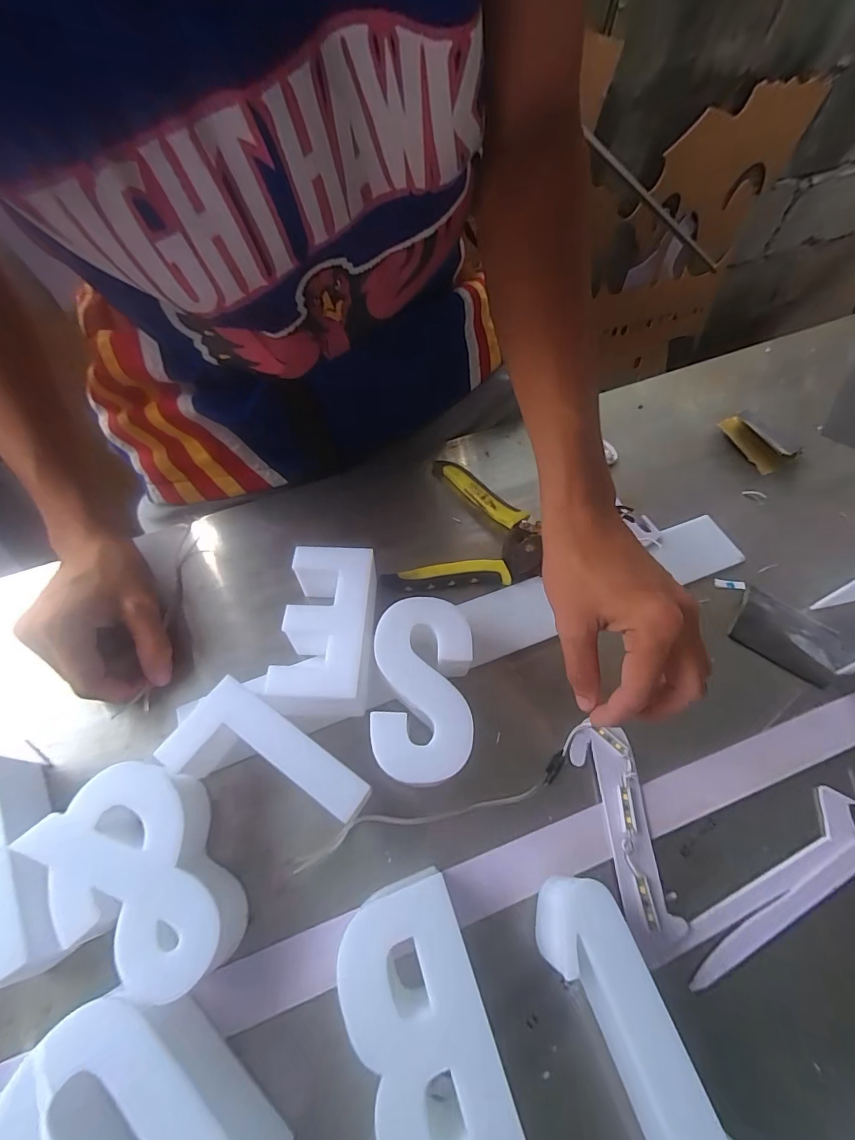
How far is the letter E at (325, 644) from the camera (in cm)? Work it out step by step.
Edges: (326, 547), (312, 717)
Actual size: about 11.8 cm
Size in the image = sqrt((326 - 312)^2 + (717 - 547)^2) = 171 px
Focal length: about 450 px
Distance = focal length * actual size / size in the image = 450 * 11.8 / 171 = 31.1 cm
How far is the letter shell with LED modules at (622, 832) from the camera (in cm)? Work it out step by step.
Edges: (587, 724), (672, 960)
Actual size: about 15.0 cm
Size in the image = sqrt((672 - 587)^2 + (960 - 724)^2) = 251 px
Distance = focal length * actual size / size in the image = 450 * 15.0 / 251 = 26.9 cm
